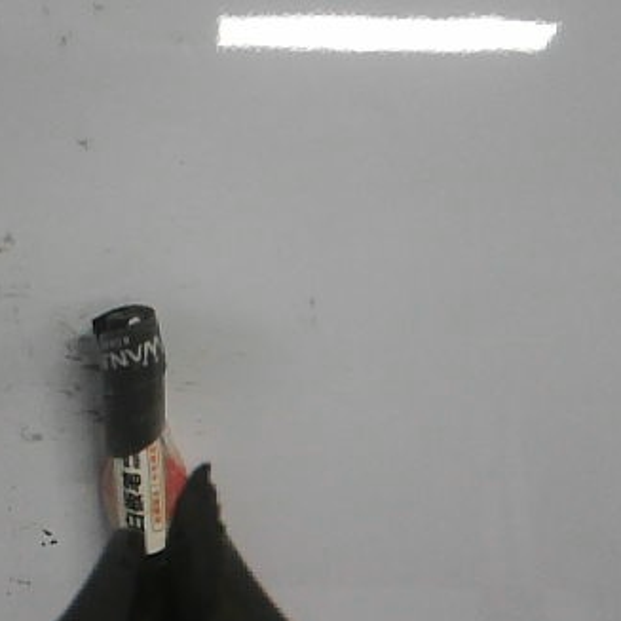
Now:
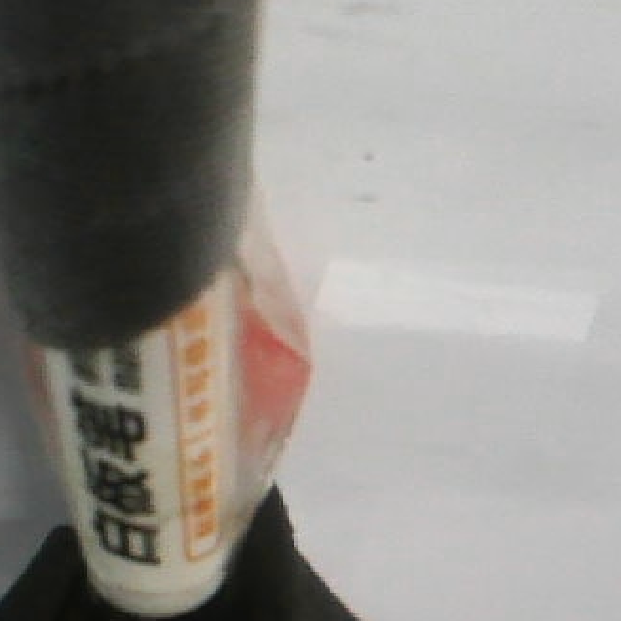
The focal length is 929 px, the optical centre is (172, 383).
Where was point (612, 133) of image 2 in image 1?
[264, 406]
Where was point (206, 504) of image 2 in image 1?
[160, 513]
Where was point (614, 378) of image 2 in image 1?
[295, 486]
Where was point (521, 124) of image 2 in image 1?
[239, 405]
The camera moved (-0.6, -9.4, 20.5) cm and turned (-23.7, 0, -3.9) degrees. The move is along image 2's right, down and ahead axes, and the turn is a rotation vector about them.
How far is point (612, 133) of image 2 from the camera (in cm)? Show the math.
Match in image 1: (264, 406)
Lens distortion: small
Corrected for the turn = (264, 406) rotated by (23.7, 0, 3.9) degrees = (283, 10)
Disparity in x = 283 − 612 = -329 px
Pixels from centre = 283 − 172 = 111 px
Depth = (focal length × move right − pixels from centre × move ahead) / disparity = (929 × (-0.6) − 111 × 20.5) / (-329) = (-557.4 − 2275.5) / (-329) = -2832.9 / (-329) = 8.6 cm
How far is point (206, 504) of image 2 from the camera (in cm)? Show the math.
Match in image 1: (160, 513)
Lens distortion: small
Corrected for the turn = (160, 513) rotated by (23.7, 0, 3.9) degrees = (164, 120)
Disparity in y = 120 − 504 = -384 px
Pixels from centre = 120 − 383 = -263 px
Depth = (focal length × move down − pixels from centre × move ahead) / disparity = (929 × (-9.4) − (-263) × 20.5) / (-384) = (-8732.6 − (-5391.5)) / (-384) = -3341.1 / (-384) = 8.7 cm
